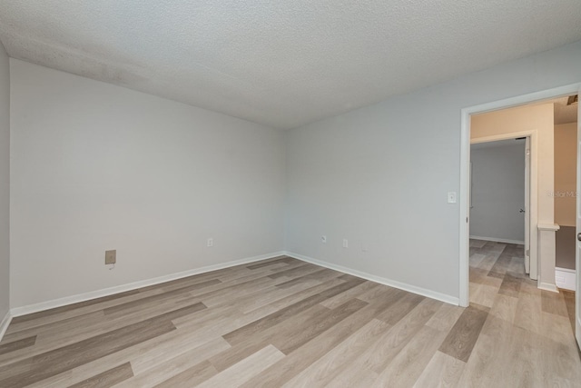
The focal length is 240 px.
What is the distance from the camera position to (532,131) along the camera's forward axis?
3.30 meters

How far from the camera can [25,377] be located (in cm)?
148

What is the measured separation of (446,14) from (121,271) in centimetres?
387

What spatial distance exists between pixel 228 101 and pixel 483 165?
22.1 feet

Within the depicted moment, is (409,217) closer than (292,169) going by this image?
Yes

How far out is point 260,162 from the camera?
4238mm

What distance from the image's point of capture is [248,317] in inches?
88.0

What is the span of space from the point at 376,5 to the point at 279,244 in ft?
12.3

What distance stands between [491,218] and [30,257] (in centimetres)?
862

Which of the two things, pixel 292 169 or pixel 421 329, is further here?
pixel 292 169

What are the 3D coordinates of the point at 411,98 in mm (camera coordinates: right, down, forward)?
(1450, -1140, 2873)

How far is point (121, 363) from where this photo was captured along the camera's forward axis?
1620 millimetres

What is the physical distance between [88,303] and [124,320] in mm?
673

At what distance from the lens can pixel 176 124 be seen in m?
3.23

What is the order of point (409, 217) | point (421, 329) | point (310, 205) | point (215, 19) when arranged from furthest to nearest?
point (310, 205) > point (409, 217) > point (421, 329) > point (215, 19)

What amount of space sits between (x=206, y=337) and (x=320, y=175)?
9.08 ft

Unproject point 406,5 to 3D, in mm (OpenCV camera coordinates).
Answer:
(746, -1212, 1549)

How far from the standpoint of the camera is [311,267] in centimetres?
378

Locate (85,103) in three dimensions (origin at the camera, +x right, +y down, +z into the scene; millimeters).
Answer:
(-2192, -972, 2572)

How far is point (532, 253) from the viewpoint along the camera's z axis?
10.9 ft

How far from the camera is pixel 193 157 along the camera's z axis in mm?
3395

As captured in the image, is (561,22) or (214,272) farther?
(214,272)

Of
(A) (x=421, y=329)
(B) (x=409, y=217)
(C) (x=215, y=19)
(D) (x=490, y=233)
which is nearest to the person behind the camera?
(C) (x=215, y=19)
